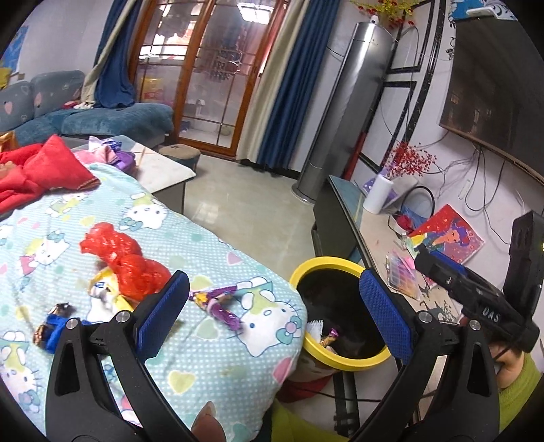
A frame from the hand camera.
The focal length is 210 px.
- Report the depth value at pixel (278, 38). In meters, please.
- about 1.367 m
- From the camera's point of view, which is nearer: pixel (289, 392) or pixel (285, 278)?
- pixel (289, 392)
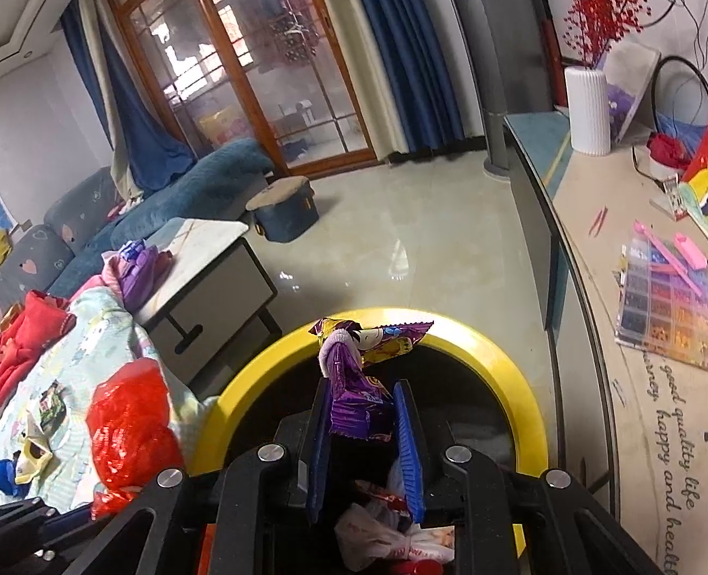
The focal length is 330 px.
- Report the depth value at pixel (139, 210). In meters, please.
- about 1.746 m
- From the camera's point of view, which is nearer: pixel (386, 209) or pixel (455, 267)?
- pixel (455, 267)
